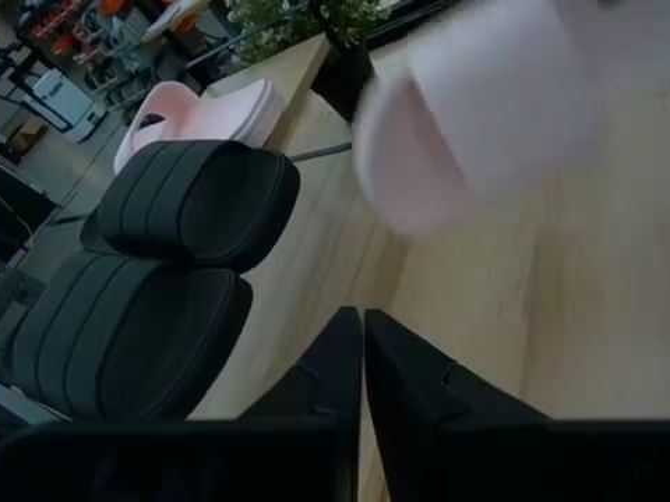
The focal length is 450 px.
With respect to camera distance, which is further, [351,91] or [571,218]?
[351,91]

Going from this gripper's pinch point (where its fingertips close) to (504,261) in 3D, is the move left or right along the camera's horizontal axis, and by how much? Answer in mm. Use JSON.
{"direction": "right", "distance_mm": 126}

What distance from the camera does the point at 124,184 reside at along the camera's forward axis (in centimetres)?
29.1

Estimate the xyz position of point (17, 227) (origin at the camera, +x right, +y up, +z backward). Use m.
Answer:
(-2.752, 0.200, -3.804)

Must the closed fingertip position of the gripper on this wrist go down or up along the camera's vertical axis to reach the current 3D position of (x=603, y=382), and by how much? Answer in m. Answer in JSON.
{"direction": "down", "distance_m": 0.059}

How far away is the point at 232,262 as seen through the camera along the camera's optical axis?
0.26 m

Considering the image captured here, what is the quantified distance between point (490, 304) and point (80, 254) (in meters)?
0.29

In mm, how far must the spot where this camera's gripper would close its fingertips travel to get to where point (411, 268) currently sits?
304

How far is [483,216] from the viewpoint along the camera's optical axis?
0.40 metres

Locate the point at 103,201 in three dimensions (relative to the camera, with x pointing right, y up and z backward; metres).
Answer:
(-0.150, 0.032, -0.288)

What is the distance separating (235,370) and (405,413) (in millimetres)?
408

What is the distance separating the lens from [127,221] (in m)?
0.27

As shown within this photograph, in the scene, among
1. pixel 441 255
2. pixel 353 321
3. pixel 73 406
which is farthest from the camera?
pixel 441 255

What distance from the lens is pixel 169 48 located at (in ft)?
9.79

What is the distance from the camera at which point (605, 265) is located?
0.31 m

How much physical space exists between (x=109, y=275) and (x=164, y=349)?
0.06 m

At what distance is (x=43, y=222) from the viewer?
12.982 feet

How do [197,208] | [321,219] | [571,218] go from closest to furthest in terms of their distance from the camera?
[197,208]
[571,218]
[321,219]

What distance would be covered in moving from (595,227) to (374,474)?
23.8 cm

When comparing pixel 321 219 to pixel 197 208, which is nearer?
pixel 197 208

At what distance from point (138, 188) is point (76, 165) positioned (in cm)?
497.1

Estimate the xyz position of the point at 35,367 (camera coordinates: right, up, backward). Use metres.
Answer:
(-0.157, -0.061, -0.230)

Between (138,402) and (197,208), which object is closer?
(138,402)

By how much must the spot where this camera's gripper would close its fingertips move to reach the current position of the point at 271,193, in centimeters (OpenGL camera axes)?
(-4.5, 5.5, -16.2)

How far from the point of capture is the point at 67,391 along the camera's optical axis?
218 mm

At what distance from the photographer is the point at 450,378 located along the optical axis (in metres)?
0.07

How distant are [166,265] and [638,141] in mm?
360
